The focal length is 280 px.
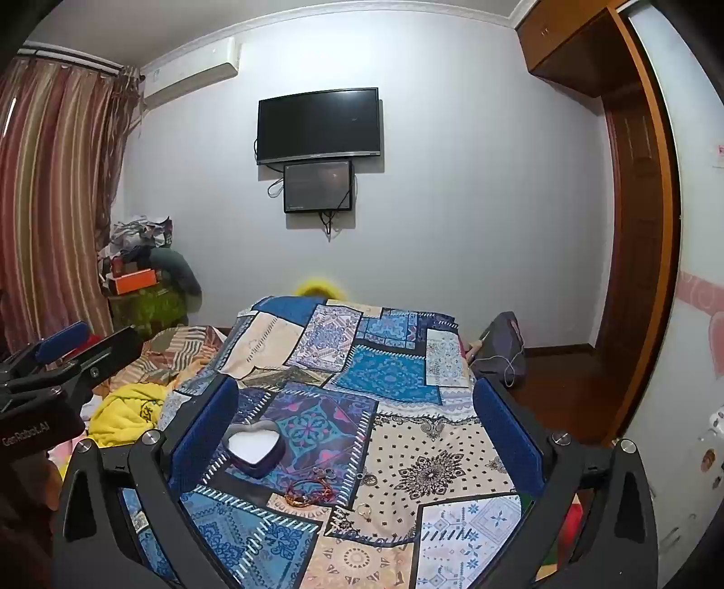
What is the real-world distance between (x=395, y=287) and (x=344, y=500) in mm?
1414

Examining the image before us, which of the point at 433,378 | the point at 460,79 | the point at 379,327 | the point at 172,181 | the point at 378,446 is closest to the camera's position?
the point at 378,446

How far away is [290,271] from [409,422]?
138.3cm

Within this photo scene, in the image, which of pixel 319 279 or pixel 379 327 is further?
pixel 319 279

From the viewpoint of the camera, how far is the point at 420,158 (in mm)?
1424

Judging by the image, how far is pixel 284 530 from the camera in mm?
252

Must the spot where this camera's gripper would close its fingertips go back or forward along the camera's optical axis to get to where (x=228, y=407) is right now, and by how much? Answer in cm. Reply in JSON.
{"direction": "back", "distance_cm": 2.8}

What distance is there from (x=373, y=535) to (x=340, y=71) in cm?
199.1

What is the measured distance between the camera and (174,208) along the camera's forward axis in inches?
64.10

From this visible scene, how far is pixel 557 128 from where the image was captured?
122.9 cm

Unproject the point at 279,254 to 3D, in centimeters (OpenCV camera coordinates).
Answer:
(-45.2, -27.8, 166.3)

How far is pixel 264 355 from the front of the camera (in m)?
0.782

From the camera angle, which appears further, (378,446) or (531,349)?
(531,349)

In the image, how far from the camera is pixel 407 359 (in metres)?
0.810

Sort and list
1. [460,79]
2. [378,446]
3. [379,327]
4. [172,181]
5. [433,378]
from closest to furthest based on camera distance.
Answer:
[378,446] → [433,378] → [379,327] → [460,79] → [172,181]

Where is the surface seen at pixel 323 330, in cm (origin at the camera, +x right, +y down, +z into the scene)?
(-9.7, 10.1, 90.7)

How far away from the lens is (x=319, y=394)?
532mm

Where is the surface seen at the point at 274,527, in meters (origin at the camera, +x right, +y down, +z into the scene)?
(-0.098, 0.284, 0.253)

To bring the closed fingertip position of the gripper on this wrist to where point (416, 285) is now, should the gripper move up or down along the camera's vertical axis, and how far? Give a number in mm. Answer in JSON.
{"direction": "up", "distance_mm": 121}

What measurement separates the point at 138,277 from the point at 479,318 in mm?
2139

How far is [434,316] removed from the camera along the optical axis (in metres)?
0.960

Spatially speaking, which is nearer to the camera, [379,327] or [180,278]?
[379,327]

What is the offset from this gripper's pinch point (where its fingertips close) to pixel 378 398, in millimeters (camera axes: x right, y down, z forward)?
(51, 172, 434)

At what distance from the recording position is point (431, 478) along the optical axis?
32.8 centimetres

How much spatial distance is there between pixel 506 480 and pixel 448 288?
143.6 centimetres

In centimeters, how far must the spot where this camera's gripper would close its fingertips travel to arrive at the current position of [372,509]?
30.1

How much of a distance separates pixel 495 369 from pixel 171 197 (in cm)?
238.3
